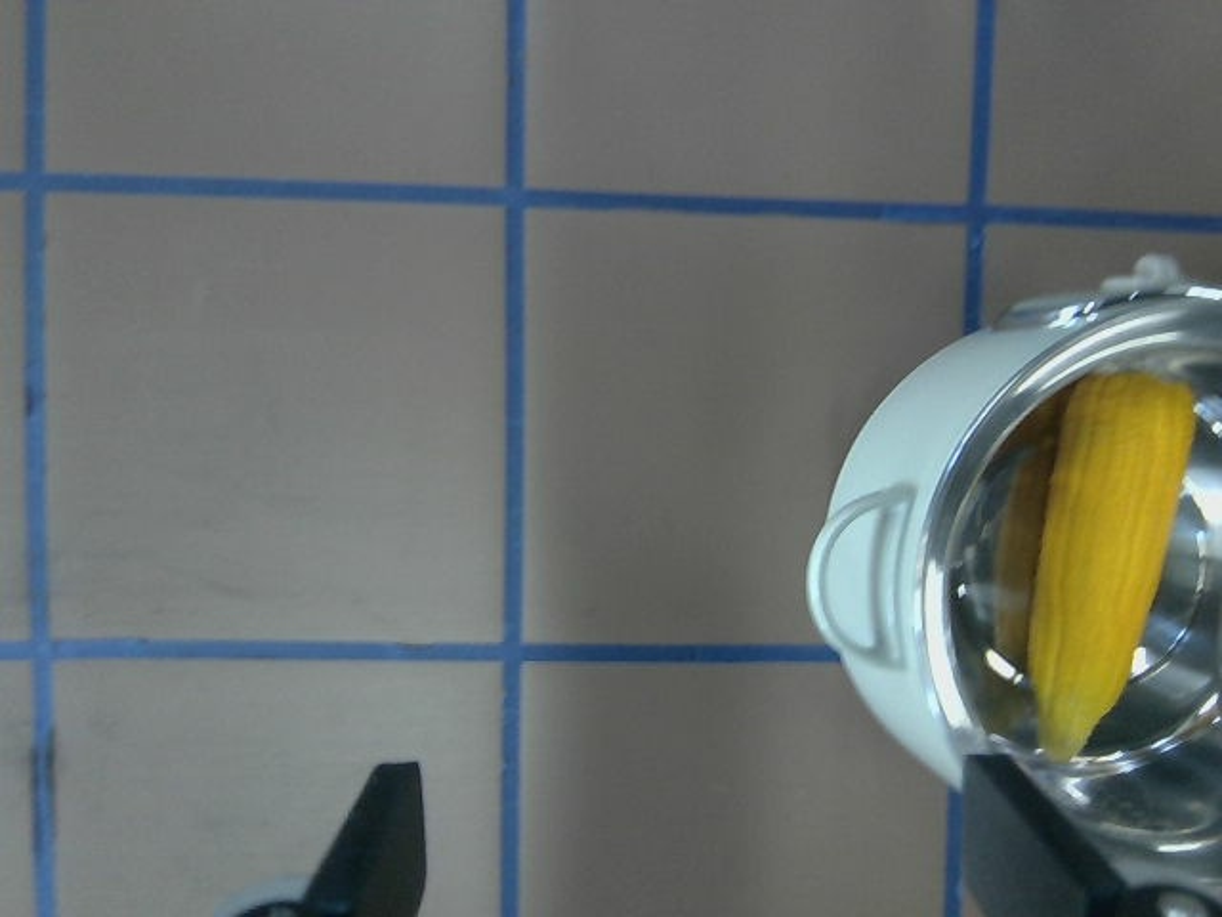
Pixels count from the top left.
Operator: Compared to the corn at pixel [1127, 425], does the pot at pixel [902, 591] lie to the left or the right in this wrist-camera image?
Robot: Left
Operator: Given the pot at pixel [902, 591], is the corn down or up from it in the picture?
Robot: Up
